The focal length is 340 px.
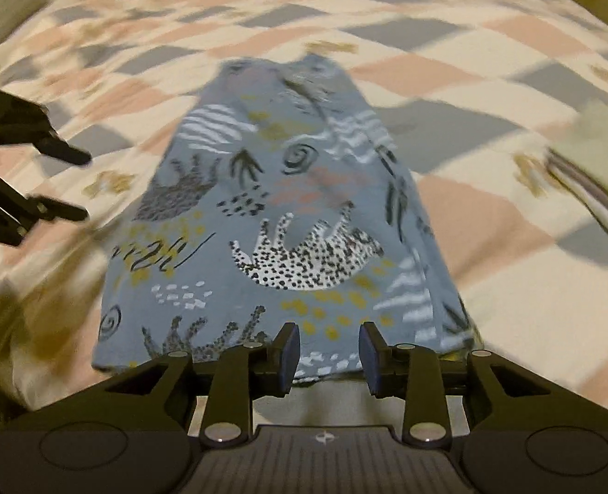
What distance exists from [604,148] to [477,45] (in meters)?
0.266

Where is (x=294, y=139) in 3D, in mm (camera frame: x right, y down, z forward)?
(-9, -99, 307)

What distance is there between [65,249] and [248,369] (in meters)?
0.342

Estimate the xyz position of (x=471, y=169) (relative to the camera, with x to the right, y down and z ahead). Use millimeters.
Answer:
(151, -72, 280)

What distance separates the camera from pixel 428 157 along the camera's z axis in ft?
0.976

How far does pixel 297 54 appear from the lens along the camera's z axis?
17.96 inches

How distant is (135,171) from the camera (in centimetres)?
36.6

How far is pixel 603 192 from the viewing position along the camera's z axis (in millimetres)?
221

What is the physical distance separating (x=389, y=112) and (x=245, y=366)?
33.3 cm

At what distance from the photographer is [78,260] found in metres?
0.302

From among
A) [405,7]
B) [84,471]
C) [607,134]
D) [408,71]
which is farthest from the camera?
[405,7]

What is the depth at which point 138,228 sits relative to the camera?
0.293 meters

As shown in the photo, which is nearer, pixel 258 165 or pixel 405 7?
pixel 258 165

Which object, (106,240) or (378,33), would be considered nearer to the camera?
(106,240)

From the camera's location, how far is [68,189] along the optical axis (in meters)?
0.357

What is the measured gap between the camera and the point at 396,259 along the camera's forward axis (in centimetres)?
23.3

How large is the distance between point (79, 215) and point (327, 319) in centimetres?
22.5

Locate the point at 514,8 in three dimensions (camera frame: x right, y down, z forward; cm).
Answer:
(39.5, -47.1, 45.0)

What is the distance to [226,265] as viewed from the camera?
26.0cm

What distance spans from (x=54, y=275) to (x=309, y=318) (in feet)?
0.920

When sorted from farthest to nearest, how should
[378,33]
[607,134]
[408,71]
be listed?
[378,33] > [408,71] > [607,134]

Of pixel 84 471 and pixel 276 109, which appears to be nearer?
pixel 84 471

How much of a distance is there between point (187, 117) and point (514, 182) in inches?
13.66
